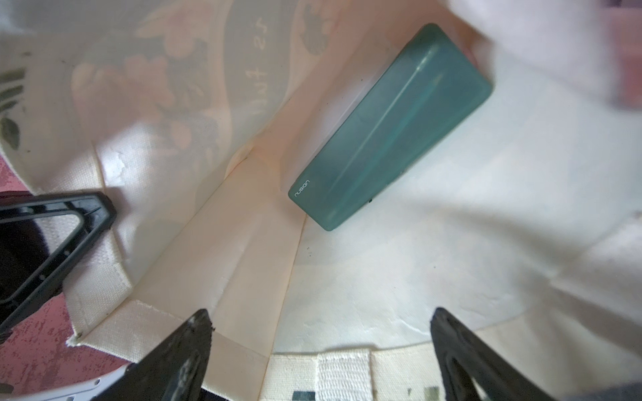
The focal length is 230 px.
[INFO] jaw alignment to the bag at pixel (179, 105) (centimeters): left 9 and up 7
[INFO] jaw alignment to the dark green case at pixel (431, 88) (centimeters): right 9 and up 8
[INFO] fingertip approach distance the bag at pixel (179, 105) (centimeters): 10
